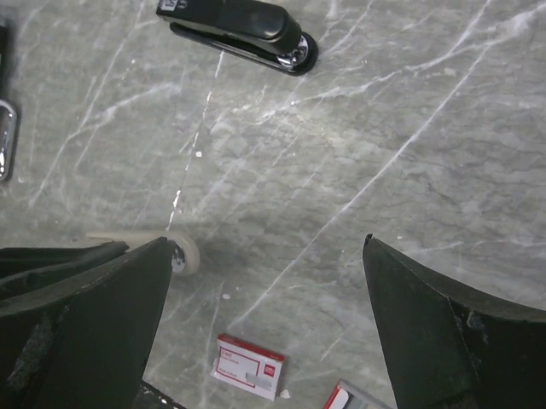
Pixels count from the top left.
1. What's the forward offset of the black stapler located at (258, 31) from the fingertips along the tool axis, in millimeters?
Estimated 173 mm.
2. Can you confirm the jaws are lined up with the black stapler located at (258, 31) to within 10 mm?
no
3. So is the small red-and-white box located at (249, 366) left of the fingers, or right of them?
Left, as far as I can tell.
